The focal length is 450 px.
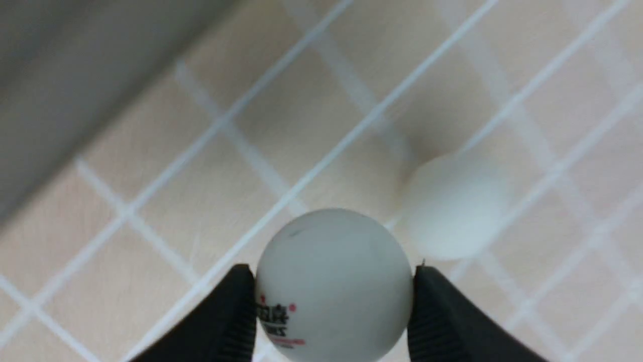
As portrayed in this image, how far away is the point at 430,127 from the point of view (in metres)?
0.189

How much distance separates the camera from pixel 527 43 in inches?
7.55

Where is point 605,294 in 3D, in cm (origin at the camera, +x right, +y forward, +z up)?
(13.5, 21.9, -5.2)

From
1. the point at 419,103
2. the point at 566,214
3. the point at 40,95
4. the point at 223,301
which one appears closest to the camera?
the point at 223,301

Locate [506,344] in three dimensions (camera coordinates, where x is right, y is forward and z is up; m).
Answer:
(0.032, 0.079, -0.027)

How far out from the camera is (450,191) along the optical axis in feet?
0.521

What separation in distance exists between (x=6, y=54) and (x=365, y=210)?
0.140 metres

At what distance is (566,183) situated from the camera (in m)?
0.206

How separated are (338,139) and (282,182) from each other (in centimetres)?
2.8

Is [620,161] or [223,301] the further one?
[620,161]

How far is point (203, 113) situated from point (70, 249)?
0.228 ft

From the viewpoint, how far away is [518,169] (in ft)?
0.657

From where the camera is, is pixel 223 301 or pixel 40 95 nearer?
pixel 223 301

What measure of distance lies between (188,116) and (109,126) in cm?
2.7

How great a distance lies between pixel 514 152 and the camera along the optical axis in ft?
0.652

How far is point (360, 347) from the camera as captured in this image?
0.099 meters

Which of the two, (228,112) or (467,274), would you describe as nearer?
(228,112)

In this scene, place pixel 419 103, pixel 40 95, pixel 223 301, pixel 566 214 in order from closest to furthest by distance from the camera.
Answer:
pixel 223 301 < pixel 40 95 < pixel 419 103 < pixel 566 214

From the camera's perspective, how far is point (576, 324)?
8.58 inches

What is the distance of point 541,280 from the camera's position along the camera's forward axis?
0.211 m

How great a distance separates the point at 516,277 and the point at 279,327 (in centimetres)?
14.6

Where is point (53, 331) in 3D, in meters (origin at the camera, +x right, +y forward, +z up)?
(-0.101, 0.170, -0.054)

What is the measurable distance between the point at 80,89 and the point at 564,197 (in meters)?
0.204
